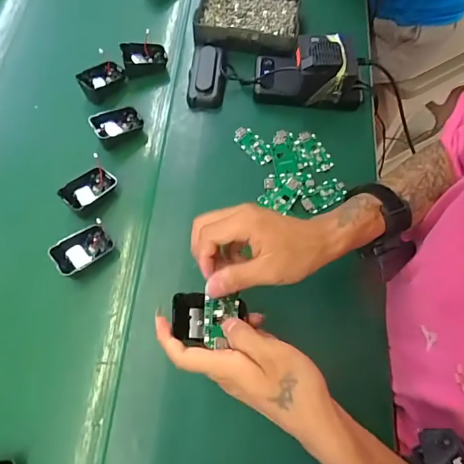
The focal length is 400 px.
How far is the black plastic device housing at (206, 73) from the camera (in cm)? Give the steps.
Edges: (211, 45), (204, 109)
Real size ≈ 9.7 cm
Apparent size = √((211 - 204)² + (109 - 45)²) = 64 px
Depth = focal length × real size / apparent size = 400 × 9.7 / 64 = 60.6 cm
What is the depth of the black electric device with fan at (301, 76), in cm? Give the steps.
Edges: (253, 85), (362, 84)
Real size ≈ 15.4 cm
Apparent size = √((362 - 253)² + (85 - 84)²) = 109 px
Depth = focal length × real size / apparent size = 400 × 15.4 / 109 = 56.5 cm
